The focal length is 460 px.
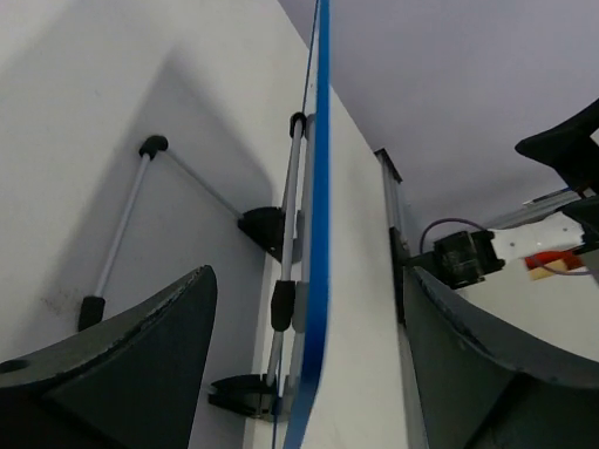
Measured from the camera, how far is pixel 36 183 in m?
0.240

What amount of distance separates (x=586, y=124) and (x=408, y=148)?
1.629ft

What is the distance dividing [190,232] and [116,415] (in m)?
0.254

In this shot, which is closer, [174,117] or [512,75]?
[174,117]

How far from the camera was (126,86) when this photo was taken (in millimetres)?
327

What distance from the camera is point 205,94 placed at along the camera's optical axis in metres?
0.417

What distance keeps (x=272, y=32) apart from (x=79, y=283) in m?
0.494

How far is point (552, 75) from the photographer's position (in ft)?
2.655

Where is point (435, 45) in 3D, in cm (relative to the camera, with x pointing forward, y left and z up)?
(79.4, -23.9, 31.5)

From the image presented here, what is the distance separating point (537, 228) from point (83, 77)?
664 mm

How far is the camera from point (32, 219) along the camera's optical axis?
0.231 metres

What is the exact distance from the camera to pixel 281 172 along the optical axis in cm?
49.8

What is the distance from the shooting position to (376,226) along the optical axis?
742mm

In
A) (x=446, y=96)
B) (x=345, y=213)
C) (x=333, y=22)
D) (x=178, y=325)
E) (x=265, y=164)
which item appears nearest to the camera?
(x=178, y=325)

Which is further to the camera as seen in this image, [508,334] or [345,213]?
[345,213]

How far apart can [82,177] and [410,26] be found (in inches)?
26.62

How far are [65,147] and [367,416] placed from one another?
1.228 feet

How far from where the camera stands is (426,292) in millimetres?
117

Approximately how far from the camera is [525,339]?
85 mm

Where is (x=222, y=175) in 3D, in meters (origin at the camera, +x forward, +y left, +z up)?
(0.395, 0.065, 0.042)

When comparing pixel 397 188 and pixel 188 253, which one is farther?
pixel 397 188

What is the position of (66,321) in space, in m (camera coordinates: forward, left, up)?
(0.227, 0.112, -0.047)

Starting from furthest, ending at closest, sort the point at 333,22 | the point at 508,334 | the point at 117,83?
the point at 333,22 > the point at 117,83 > the point at 508,334
